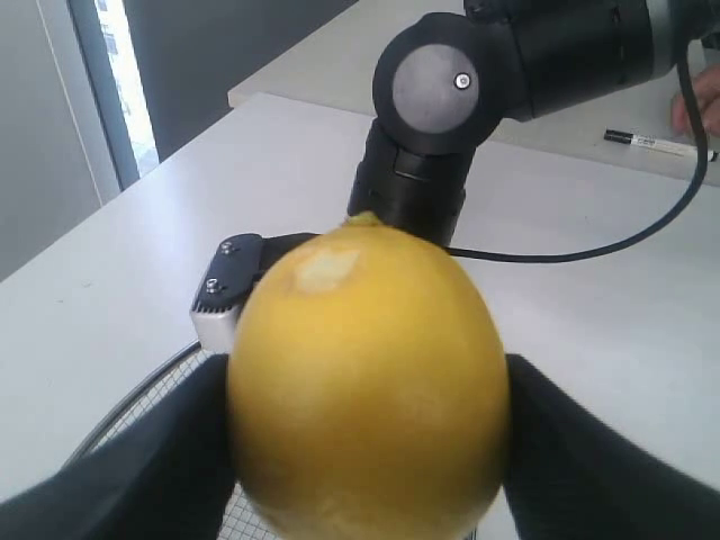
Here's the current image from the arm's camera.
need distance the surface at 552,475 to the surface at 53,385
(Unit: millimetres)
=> Approx. 430 millimeters.
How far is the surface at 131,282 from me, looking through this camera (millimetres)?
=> Approx. 514 millimeters.
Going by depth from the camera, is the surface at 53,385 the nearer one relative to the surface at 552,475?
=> No.
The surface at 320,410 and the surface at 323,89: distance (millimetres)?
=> Approx. 829 millimeters.
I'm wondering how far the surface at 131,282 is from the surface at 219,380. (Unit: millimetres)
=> Approx. 451 millimeters.
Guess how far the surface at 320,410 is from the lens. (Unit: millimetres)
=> Approx. 87 millimeters.
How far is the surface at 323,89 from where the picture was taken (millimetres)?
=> Approx. 870 millimeters.
